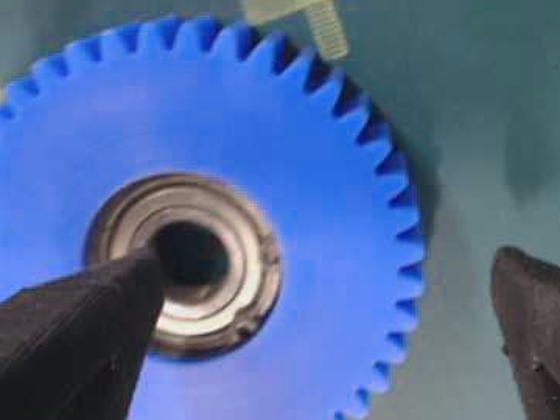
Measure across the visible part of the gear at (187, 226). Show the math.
Physical span ≈ 8.1 cm
Endpoints: (31, 75), (368, 401)
Apparent span = √((368 − 31)² + (401 − 75)²) = 469 px
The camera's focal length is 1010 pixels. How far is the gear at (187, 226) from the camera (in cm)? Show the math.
Distance = focal length × physical span / apparent span = 1010 × 8.1 / 469 = 17.4 cm
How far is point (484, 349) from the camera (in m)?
0.20
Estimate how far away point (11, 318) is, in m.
0.12
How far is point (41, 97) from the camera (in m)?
0.17
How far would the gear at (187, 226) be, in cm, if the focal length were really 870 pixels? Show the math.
Distance = focal length × physical span / apparent span = 870 × 8.1 / 469 = 15.0 cm
